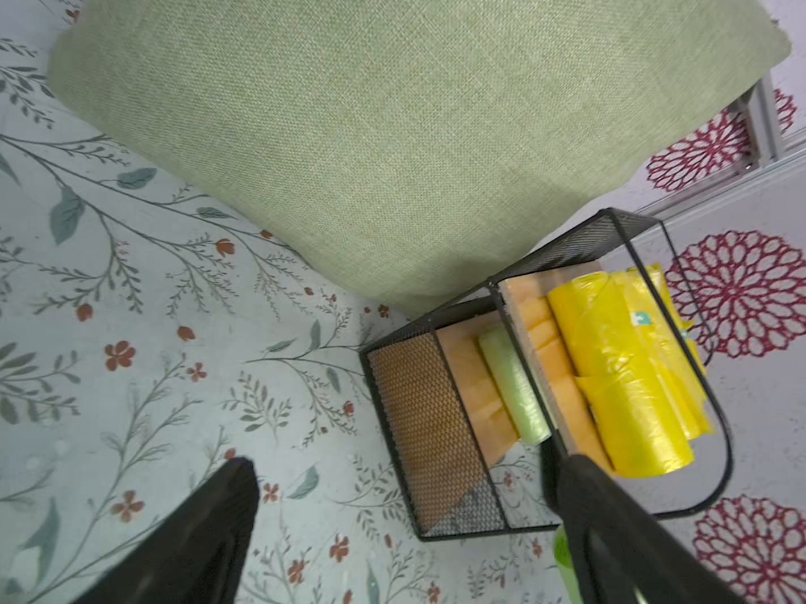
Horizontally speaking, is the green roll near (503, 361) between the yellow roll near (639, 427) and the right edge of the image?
no
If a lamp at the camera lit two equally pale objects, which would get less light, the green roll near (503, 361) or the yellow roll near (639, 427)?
the green roll
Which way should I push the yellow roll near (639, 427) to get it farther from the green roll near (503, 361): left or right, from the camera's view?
right
